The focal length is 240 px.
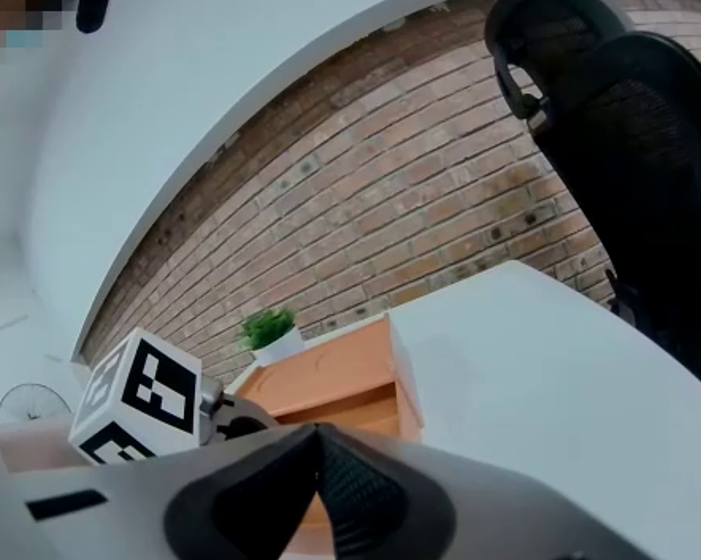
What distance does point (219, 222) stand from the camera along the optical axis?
2.636ft

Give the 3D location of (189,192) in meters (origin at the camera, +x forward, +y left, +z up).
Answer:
(0.796, 0.615, 0.359)

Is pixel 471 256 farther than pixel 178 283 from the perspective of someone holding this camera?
No

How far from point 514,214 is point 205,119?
92.1 cm

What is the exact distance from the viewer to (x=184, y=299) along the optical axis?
936 millimetres

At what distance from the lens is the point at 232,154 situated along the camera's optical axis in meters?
0.728

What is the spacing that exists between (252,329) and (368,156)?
1.818 ft

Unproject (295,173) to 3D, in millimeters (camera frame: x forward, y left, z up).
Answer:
(707, 162, 332)

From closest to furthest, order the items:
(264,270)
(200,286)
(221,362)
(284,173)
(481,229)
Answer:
(481,229) → (284,173) → (264,270) → (200,286) → (221,362)

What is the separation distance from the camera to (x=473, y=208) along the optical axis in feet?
2.073

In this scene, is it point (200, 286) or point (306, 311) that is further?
point (200, 286)

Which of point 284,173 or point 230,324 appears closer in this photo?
point 284,173

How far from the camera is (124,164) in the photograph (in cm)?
67.1

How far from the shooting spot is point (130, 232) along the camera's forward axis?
0.745 meters

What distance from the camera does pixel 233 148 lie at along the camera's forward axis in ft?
2.364

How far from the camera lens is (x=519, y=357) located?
24.0 cm

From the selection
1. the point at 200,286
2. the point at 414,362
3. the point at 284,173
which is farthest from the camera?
the point at 200,286

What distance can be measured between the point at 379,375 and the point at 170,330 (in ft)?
4.130

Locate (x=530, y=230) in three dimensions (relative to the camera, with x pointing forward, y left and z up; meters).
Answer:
(0.609, -0.506, 0.146)

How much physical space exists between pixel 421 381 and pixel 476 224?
51.7 cm

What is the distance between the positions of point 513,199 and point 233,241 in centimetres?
89.6

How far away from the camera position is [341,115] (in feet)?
2.091

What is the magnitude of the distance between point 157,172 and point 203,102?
0.293 m
